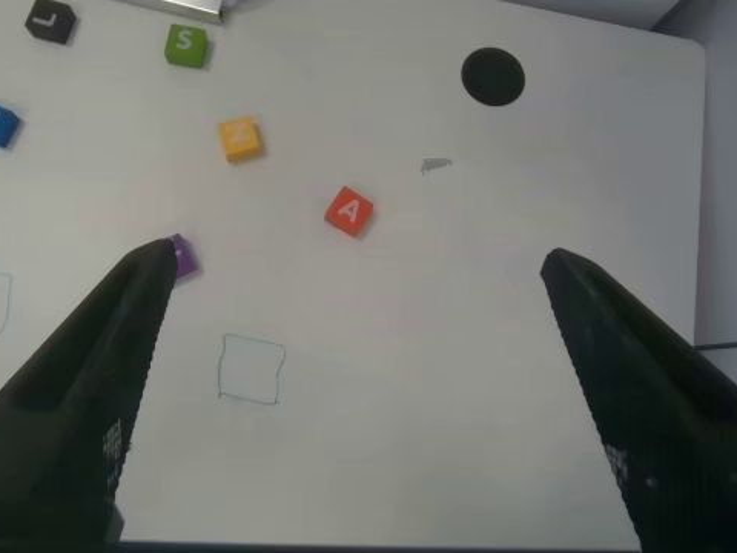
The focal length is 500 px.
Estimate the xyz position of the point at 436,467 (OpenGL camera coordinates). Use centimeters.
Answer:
(5.3, -15.0, -39.7)

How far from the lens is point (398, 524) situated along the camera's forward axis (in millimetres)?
384

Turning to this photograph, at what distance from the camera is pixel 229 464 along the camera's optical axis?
0.373 meters

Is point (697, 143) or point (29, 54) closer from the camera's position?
point (29, 54)

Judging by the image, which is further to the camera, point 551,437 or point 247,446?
point 551,437

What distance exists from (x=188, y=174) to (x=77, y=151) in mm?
96

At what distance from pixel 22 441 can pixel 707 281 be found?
1.747 feet

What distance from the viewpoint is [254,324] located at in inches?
15.58

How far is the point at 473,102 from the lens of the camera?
0.463 m

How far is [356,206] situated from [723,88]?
1.166 feet

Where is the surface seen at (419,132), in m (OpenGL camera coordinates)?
(0.044, 0.127, -0.449)

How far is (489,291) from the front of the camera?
43.1 centimetres

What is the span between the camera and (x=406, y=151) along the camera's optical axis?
0.444 metres

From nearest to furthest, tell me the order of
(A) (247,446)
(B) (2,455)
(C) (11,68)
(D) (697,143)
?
(B) (2,455), (A) (247,446), (C) (11,68), (D) (697,143)

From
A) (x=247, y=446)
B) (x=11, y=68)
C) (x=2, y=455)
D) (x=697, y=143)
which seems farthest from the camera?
(x=697, y=143)

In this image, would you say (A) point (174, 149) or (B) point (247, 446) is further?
(A) point (174, 149)

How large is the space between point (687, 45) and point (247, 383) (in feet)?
1.702

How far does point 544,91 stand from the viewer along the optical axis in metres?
0.476

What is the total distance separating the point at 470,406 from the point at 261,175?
25.7 cm

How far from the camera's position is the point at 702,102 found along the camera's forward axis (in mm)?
499

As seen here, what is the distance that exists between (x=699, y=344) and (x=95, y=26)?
1.989 ft

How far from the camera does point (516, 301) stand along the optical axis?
433 mm

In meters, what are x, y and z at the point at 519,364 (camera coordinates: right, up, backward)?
(0.123, -0.073, -0.424)
